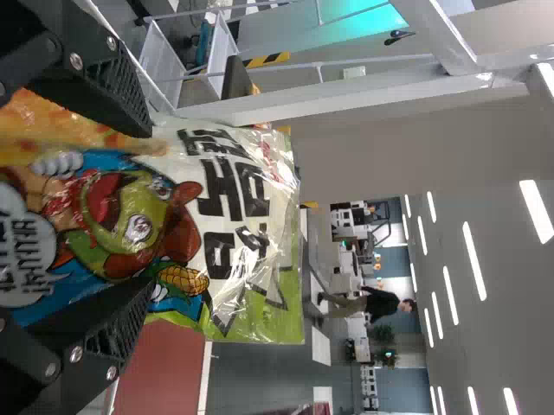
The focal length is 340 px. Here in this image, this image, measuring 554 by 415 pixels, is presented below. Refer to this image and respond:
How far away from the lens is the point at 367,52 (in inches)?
72.63

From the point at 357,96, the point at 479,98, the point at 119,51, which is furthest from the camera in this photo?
the point at 479,98

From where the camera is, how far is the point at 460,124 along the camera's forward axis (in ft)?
5.422

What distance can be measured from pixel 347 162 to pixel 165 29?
149.2cm

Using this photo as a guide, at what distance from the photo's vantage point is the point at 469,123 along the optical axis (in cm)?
163.7

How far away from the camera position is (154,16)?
202.8 cm

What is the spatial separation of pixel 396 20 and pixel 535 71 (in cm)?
202.4

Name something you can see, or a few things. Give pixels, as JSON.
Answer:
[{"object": "upright bag", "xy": [260, 298]}]

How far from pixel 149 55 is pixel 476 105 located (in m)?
1.716

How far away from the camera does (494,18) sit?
5.460ft

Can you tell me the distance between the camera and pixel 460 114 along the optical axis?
159.7 cm

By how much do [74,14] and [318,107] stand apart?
0.170 metres

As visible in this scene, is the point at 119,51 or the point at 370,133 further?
the point at 370,133

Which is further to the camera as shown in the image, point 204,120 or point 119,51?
point 204,120

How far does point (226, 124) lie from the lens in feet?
0.854

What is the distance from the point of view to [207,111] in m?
0.258

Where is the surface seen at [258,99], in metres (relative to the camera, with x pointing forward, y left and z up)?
(0.251, 0.017, 0.078)

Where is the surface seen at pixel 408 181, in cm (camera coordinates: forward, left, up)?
(208.2, -77.7, 14.4)
